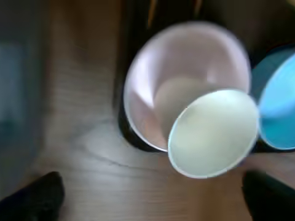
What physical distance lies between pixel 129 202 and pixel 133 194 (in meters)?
0.01

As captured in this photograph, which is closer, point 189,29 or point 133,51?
point 189,29

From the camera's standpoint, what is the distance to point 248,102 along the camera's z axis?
0.13 meters

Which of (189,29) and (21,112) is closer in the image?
(189,29)

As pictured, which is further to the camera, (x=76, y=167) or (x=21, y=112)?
(x=76, y=167)

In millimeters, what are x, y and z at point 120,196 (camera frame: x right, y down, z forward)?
(-34, 110, 256)

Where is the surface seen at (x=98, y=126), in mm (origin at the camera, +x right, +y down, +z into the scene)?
(-52, 17, 214)

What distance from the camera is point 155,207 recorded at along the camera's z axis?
0.28 m

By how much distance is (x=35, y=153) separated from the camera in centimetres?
21.2

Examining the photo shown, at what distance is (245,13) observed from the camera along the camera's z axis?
200 mm

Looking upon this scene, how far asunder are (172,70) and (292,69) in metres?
0.16

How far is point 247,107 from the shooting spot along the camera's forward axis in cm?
13.5

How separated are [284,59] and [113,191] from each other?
0.24 meters

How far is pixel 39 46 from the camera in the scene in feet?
0.57

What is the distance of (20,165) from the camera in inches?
8.38

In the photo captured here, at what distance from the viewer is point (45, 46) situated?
6.92 inches

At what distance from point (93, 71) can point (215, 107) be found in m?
0.12
